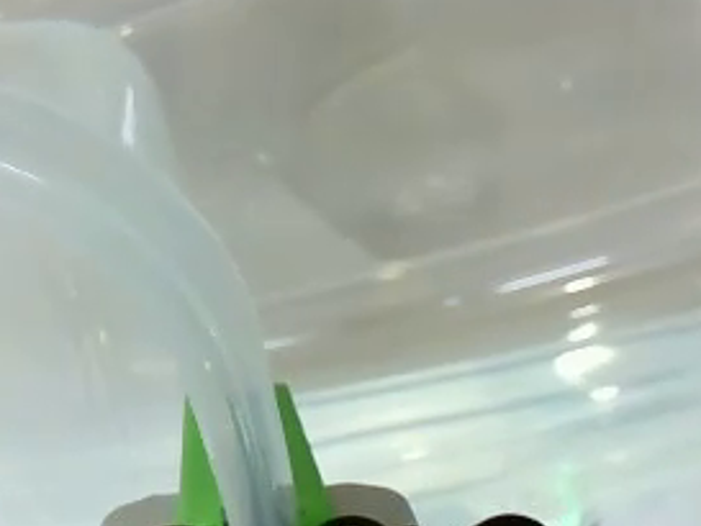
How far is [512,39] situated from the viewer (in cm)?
31.6

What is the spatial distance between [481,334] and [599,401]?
0.067 m

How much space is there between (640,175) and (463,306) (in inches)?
3.36

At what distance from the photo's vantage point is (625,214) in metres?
0.351

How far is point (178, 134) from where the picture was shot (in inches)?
12.62

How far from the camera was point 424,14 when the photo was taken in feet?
1.016

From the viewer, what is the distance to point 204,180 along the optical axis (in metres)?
0.330

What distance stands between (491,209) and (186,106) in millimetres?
118

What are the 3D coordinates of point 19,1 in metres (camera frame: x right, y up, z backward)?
(-0.111, 0.089, -0.292)

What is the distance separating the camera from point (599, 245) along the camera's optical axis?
356 millimetres

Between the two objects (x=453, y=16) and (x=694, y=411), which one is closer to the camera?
(x=453, y=16)

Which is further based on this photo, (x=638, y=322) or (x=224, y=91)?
(x=638, y=322)

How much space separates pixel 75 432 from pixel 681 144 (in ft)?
0.856

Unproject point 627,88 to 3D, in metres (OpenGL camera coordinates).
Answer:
(0.103, 0.063, -0.328)

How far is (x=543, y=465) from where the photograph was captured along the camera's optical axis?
1.324 feet

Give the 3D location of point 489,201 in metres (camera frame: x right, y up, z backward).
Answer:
(0.052, 0.022, -0.344)

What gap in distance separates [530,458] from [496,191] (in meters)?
0.129

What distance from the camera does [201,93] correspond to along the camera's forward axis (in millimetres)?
315

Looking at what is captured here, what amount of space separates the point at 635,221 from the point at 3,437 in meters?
0.265

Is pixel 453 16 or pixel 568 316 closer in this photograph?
pixel 453 16

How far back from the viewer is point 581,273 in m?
0.361
